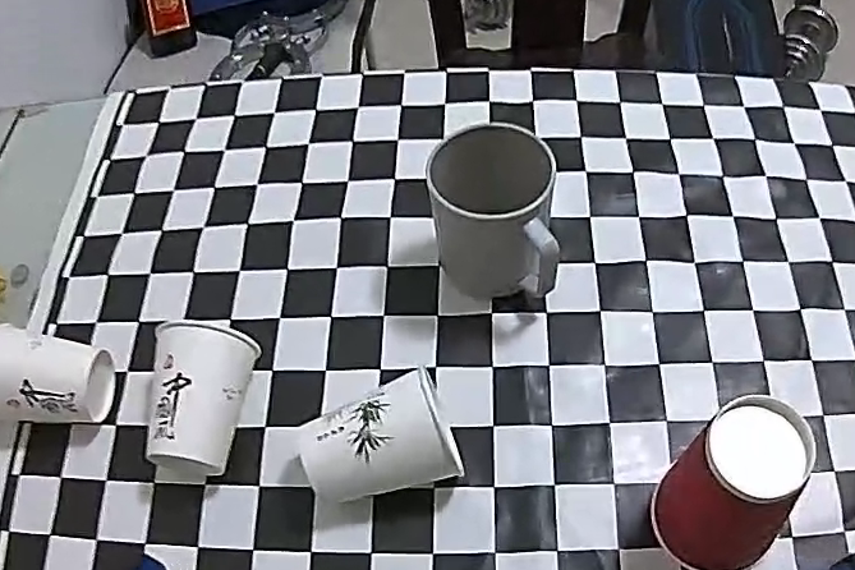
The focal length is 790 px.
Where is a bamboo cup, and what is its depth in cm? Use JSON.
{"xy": [381, 450], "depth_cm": 47.5}
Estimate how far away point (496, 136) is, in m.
0.556
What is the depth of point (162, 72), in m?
1.225
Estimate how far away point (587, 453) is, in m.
0.538
